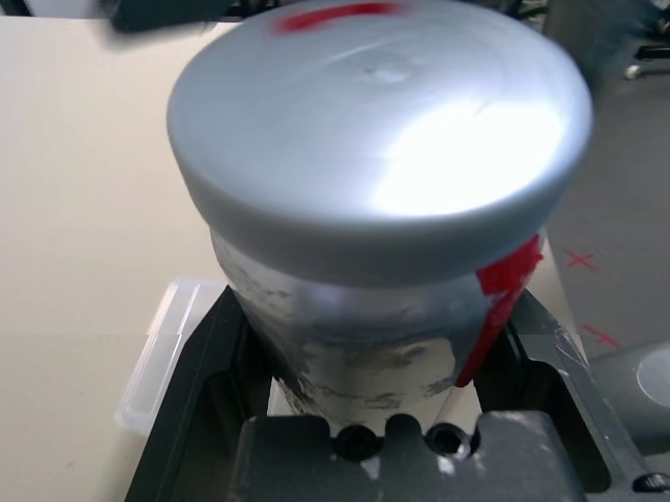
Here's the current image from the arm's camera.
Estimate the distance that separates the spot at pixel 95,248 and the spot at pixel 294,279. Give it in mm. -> 324 millimeters
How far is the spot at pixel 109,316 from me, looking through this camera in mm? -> 285 millimeters
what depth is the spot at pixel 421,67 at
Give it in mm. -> 64 millimeters
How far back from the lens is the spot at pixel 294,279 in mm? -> 61 millimeters
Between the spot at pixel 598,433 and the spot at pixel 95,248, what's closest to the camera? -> the spot at pixel 598,433
